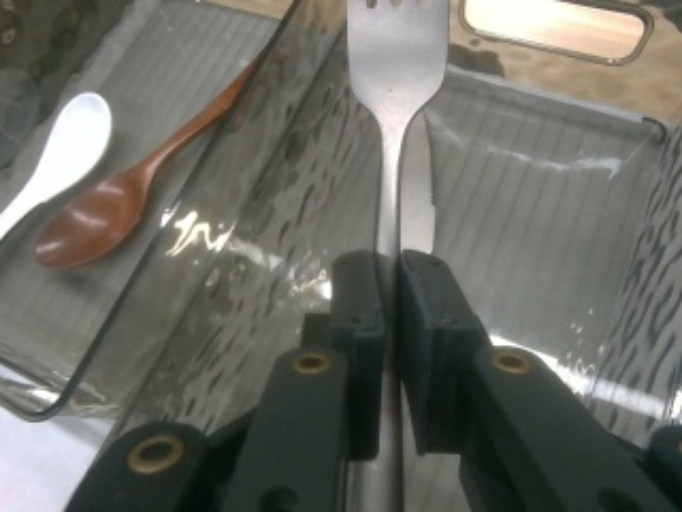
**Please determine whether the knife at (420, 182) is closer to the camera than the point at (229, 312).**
no

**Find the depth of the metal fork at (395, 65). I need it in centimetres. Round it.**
9 centimetres

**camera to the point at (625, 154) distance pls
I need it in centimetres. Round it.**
24 centimetres

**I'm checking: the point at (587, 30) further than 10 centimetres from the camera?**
yes

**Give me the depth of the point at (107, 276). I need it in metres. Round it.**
0.25 metres

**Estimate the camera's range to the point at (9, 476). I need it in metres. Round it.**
0.22 metres

